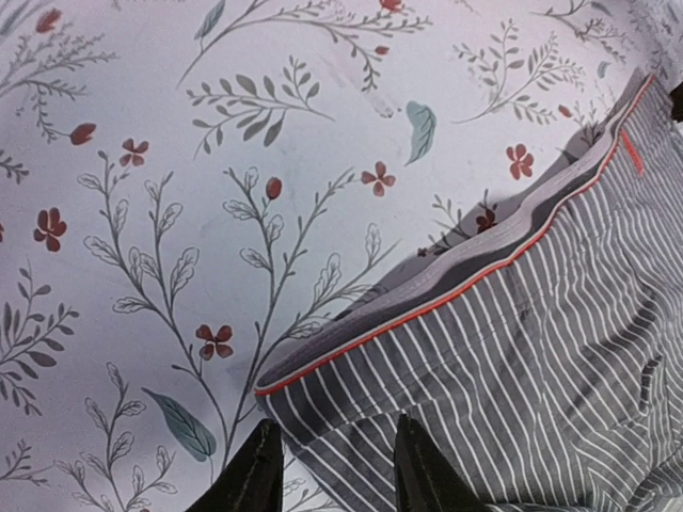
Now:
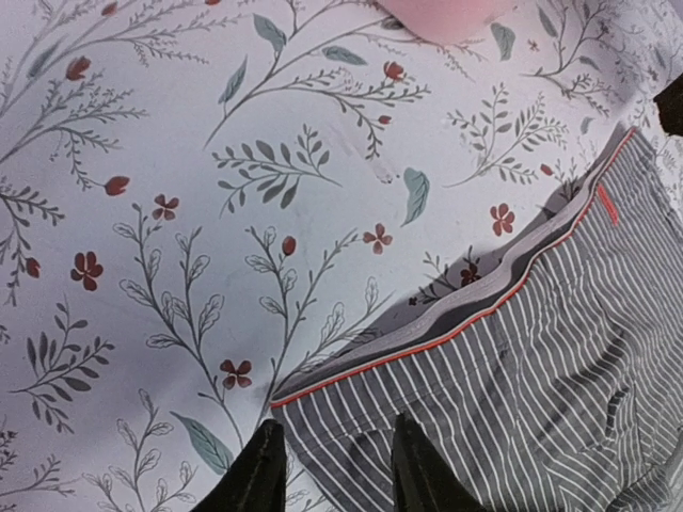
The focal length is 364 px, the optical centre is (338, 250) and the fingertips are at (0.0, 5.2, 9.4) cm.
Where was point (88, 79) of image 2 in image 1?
[57, 29]
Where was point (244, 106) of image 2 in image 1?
[223, 40]
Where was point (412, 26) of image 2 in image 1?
out of view
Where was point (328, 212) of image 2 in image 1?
[319, 150]
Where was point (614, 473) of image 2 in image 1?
[644, 451]
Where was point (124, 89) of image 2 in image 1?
[94, 34]
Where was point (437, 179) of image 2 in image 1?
[444, 115]
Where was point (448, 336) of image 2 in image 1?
[458, 291]
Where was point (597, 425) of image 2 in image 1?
[630, 398]
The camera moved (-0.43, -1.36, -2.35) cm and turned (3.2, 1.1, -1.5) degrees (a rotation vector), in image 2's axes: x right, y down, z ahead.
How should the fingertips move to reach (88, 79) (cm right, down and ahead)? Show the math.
Match in image 1: (57, 29)
Lens distortion: too large to triangulate
Depth ≈ 13.9 cm
Right of the camera ≈ -12.6 cm
Down from the camera ≈ -8.6 cm
From the fingertips = (right, down, depth) - fingertips = (-12.6, -8.6, 13.9) - (0.0, 5.2, 9.4) = (-12.6, -13.8, 4.5) cm
If I closed now, would that point be between the fingertips? no
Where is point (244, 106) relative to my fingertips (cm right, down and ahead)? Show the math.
Match in image 1: (223, 40)
Lens distortion: too large to triangulate
Depth ≈ 15.3 cm
Right of the camera ≈ -4.3 cm
Down from the camera ≈ -6.6 cm
From the fingertips = (right, down, depth) - fingertips = (-4.3, -6.6, 15.3) - (0.0, 5.2, 9.4) = (-4.3, -11.8, 5.9) cm
If I closed now, would that point be between the fingertips? no
